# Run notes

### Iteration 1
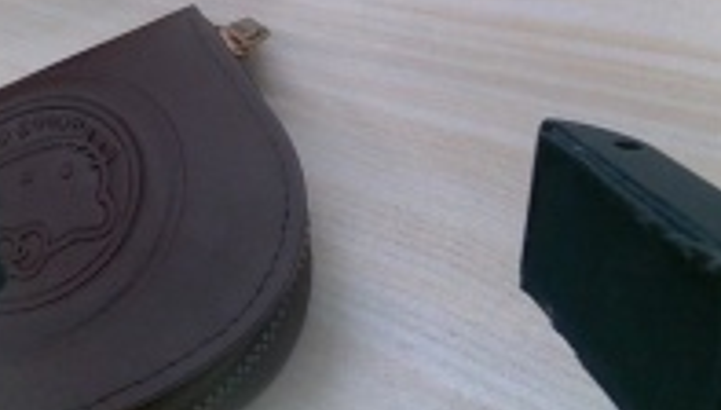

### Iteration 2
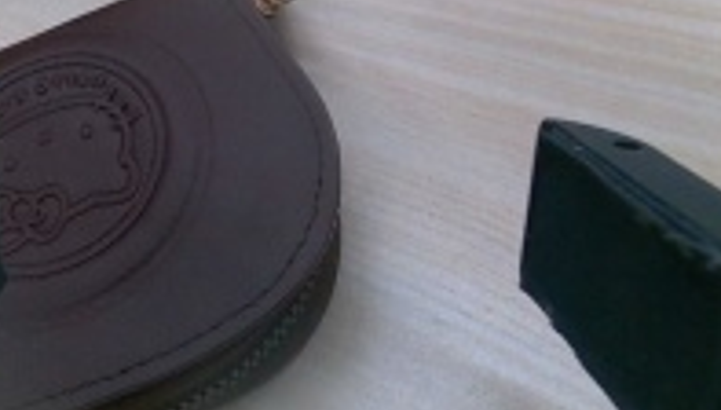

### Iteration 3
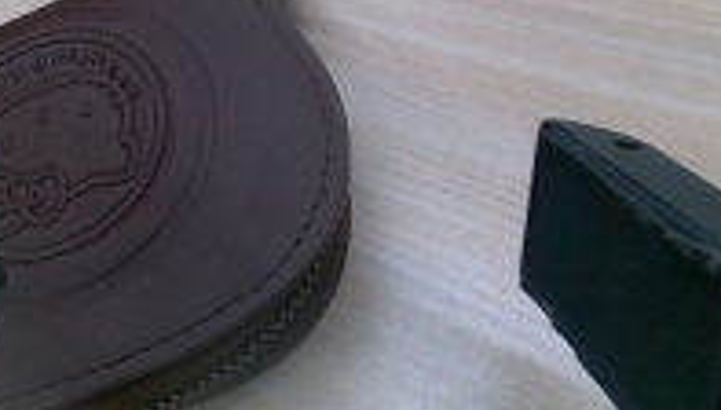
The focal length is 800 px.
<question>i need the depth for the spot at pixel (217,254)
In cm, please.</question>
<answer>12.8</answer>
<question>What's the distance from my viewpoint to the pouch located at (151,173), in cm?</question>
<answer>13.5</answer>
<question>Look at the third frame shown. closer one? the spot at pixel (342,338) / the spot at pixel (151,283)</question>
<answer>spot at pixel (151,283)</answer>
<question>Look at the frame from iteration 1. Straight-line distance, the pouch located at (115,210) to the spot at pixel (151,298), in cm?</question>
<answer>2.1</answer>
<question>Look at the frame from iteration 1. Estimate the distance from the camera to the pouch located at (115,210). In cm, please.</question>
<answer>14.9</answer>
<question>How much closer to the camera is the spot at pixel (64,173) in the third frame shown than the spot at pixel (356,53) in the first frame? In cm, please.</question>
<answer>6.3</answer>
